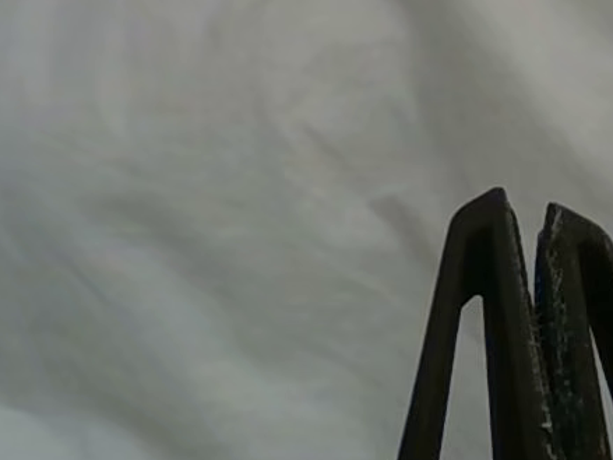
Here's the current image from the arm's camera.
1. What is the depth value of the surface at 95,28? Report lengths in metres. Just the number.
0.320
2. The surface at 253,418 is how far from the camera? Report lengths in metres. Just the number.
0.315
3. distance camera the surface at 133,392
Report lengths in metres. Just the number.
0.315
4. 0.2 m — is the surface at 138,382 closer than that to the camera? Write 1 for yes and 0 for no.
0
5. Looking at this photo, what's the depth of the surface at 501,72? Report lengths in metres. Just the number.
0.294
6. Roughly how far is the surface at 133,392 from the surface at 501,72 in the actual scene? Report lengths in metres. Just the number.
0.164
7. For this image, determine the depth of the surface at 520,127. Report lengths in metres. Just the number.
0.289
